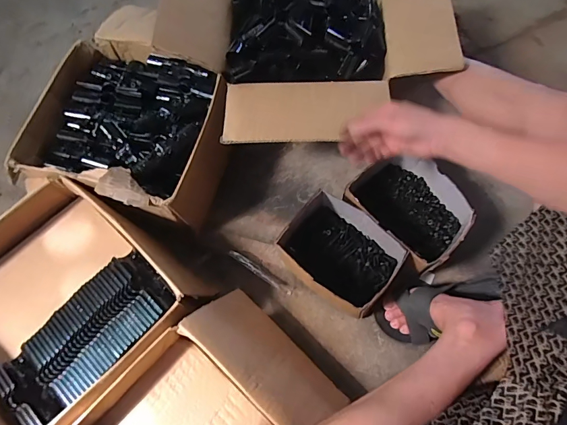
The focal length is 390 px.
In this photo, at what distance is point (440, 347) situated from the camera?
511 millimetres

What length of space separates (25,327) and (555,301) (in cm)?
77.6

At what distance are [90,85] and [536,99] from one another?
810 mm

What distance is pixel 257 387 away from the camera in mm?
549

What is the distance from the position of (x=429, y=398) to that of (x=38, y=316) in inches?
23.79

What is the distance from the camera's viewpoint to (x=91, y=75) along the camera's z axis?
0.81m

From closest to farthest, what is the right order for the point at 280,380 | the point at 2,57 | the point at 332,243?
the point at 280,380 → the point at 332,243 → the point at 2,57

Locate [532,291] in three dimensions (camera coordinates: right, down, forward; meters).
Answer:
(0.337, 0.108, 0.495)

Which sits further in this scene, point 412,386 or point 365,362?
point 365,362

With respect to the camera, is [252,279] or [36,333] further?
[252,279]

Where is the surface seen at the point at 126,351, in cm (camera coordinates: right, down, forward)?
(-22.3, 19.9, 58.0)

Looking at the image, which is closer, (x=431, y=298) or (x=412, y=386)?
(x=412, y=386)

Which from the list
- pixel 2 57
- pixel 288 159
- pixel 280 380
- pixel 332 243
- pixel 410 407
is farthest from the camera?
pixel 2 57

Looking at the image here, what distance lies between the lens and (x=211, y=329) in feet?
1.92

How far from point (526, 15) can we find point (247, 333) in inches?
40.60

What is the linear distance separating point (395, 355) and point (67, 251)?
0.59 m

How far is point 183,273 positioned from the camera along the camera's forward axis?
663 millimetres

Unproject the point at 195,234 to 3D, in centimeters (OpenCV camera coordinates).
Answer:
(-17.5, 4.4, 80.7)

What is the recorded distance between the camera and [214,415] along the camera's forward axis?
57.6 centimetres

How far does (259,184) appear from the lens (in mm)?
810

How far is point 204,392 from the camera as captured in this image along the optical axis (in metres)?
0.59

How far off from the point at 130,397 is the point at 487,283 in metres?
0.58

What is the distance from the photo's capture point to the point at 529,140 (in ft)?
1.44
